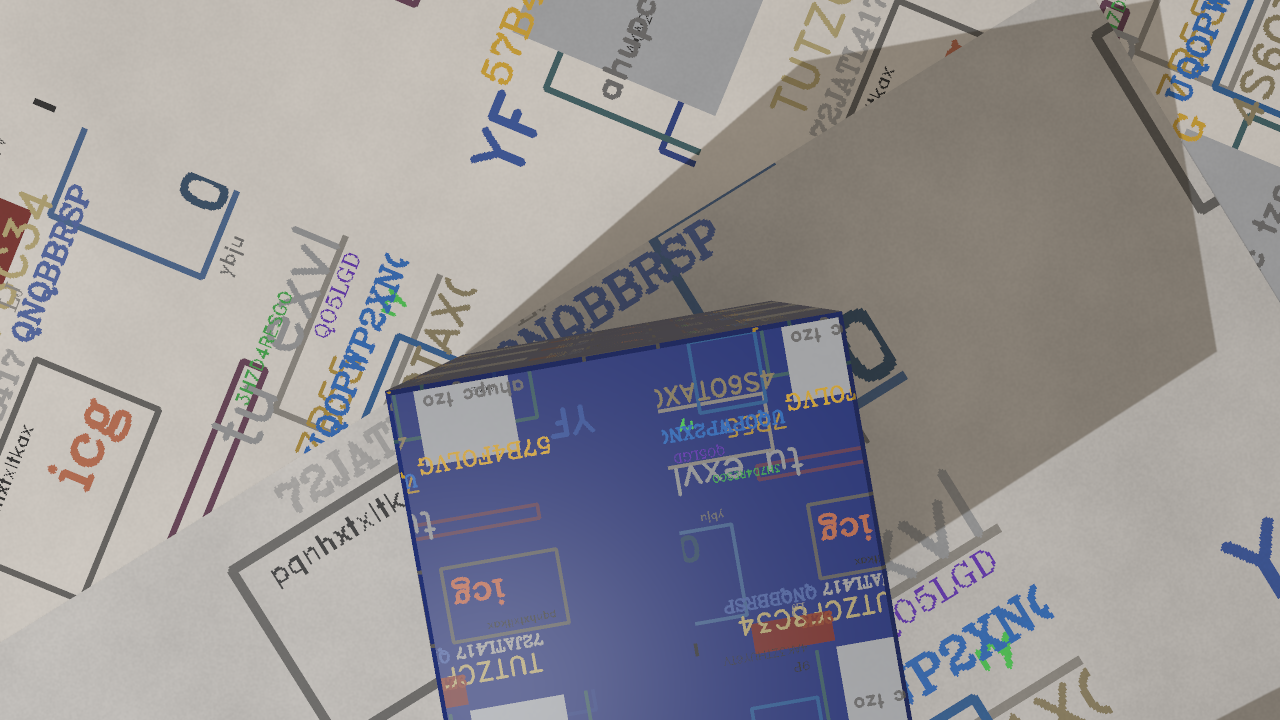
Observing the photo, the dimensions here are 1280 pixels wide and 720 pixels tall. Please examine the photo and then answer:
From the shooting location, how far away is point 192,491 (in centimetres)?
57.3

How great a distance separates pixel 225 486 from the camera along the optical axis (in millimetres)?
573

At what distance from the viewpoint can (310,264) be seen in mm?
571

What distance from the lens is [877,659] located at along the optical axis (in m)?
0.386

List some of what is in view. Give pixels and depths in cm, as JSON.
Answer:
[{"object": "box", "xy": [652, 525], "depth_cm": 38.5}]

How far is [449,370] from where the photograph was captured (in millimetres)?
444

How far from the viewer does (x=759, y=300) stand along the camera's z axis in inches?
22.52

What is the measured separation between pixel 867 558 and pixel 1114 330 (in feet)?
0.671

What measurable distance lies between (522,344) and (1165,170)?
0.152 metres

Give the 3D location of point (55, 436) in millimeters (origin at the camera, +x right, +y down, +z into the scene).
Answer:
(-134, 18, 572)

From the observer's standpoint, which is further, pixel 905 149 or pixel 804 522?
pixel 905 149

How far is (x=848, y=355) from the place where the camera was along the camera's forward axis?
38.5cm

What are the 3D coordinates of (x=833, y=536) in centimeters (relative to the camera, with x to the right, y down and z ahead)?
(3.0, 2.7, 38.5)

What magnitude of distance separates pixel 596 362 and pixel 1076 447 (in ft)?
0.716

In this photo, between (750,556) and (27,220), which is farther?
(27,220)

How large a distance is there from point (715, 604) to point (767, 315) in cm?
7.2

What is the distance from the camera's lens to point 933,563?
0.574 metres
